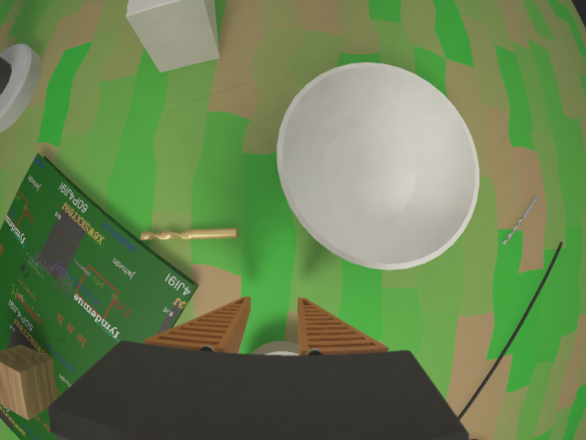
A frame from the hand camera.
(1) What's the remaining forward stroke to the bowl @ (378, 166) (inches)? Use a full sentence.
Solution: In the pointing direction, the distance still to close between the jaws and the bowl @ (378, 166) is 1.3 inches.
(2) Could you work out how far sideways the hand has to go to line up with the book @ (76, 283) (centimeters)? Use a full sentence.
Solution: To be in line with the book @ (76, 283), the fingertips should slide 13.4 centimeters left.
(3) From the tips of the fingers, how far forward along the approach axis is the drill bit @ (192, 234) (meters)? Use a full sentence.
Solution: Projected onto the approach axis, the distance from the fingertips to the drill bit @ (192, 234) comes to 0.017 meters.
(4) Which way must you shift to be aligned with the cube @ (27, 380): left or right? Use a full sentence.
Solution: For alignment with the cube @ (27, 380), the direction of travel is left.
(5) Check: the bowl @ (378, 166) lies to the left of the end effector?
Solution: No
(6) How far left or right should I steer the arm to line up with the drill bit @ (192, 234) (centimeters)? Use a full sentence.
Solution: Relative to the jaws, the side-to-side position of the drill bit @ (192, 234) is 5.0 centimeters left.
